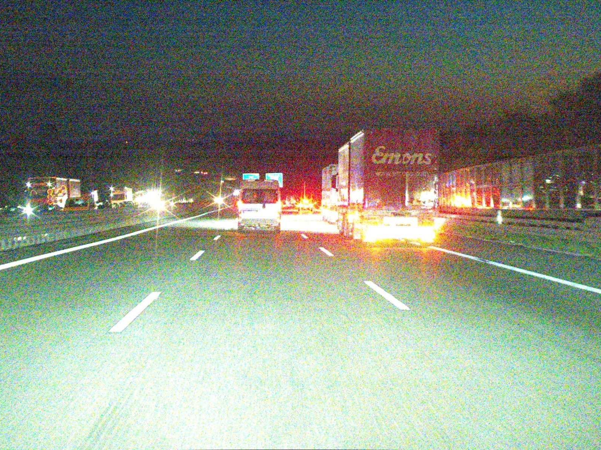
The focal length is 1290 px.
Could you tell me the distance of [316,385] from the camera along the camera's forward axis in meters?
10.8

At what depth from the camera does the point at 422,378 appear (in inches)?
442

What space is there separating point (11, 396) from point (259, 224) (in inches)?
1914

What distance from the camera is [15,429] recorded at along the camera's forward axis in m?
8.51

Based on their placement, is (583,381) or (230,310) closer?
(583,381)

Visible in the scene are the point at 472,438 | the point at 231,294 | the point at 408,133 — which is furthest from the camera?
the point at 408,133

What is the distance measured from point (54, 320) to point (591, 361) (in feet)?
22.5

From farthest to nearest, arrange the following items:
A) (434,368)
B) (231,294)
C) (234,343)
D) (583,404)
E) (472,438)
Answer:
1. (231,294)
2. (234,343)
3. (434,368)
4. (583,404)
5. (472,438)

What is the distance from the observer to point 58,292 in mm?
20903

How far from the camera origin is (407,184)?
139ft

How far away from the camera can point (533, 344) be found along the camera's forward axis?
46.3ft

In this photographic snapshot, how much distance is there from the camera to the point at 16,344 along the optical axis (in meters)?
13.5

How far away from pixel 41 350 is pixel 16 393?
3.00 metres

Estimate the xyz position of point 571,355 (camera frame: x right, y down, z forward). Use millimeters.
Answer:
(2768, 1331, 13209)

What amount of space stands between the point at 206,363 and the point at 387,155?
30.5 m

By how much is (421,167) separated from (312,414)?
33.3 m

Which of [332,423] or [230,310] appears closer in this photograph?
[332,423]

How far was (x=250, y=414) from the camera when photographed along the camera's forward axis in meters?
9.24

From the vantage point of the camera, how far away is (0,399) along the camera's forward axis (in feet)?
32.1

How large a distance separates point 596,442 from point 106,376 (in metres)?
4.65

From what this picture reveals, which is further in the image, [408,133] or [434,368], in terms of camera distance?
[408,133]

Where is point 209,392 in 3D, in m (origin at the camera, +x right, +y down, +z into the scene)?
(-0.73, 1.34, 10.31)

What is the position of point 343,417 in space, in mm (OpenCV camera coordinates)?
(311, 1372, 9239)
